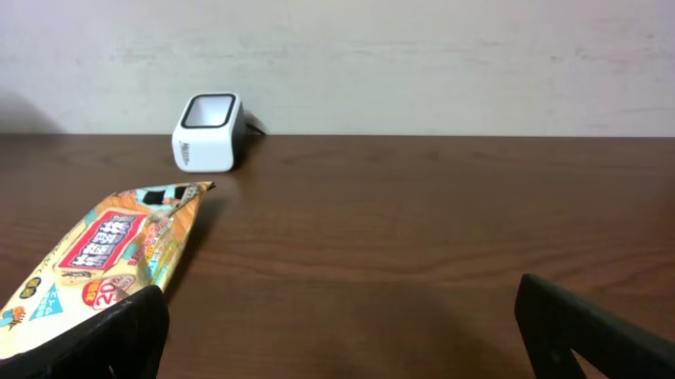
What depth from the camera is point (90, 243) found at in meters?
0.310

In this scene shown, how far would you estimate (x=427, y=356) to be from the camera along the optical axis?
252mm

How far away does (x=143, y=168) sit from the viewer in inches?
20.65

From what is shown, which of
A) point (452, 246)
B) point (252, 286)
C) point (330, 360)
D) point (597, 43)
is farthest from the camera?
point (597, 43)

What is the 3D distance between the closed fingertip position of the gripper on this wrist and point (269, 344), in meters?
0.197

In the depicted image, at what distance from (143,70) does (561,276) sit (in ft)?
2.183

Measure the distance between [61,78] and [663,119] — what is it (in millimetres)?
1028

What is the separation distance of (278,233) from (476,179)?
276mm

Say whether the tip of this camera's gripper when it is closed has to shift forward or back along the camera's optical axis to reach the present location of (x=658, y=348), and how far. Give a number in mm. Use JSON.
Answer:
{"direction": "back", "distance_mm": 38}

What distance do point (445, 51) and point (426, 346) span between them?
43.7 centimetres

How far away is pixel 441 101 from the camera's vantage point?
0.567 meters

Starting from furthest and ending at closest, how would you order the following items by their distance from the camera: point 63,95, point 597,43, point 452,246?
point 63,95 > point 597,43 > point 452,246

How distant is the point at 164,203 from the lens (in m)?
0.368

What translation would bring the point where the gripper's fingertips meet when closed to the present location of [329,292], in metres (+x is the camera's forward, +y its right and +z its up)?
(0.212, -0.004, -0.059)

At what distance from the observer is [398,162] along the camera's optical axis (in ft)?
1.684

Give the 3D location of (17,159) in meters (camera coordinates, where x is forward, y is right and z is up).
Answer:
(0.570, -0.534, 0.048)

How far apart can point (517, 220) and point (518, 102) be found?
0.861ft

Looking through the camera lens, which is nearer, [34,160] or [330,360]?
[330,360]

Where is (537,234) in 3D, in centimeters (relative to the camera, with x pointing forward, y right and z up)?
(36.3, 21.7, -4.9)

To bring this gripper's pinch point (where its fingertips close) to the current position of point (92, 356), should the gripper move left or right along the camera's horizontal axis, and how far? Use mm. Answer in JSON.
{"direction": "left", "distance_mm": 47}

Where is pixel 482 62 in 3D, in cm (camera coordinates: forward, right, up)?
(52.8, 23.0, 19.5)

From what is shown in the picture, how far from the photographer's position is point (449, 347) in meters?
0.257

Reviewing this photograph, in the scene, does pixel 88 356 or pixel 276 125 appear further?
pixel 276 125

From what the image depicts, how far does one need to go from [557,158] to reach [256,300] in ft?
1.560

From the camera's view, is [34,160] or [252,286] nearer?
[252,286]

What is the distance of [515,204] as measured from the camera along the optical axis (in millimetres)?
412

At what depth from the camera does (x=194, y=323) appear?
0.283 meters
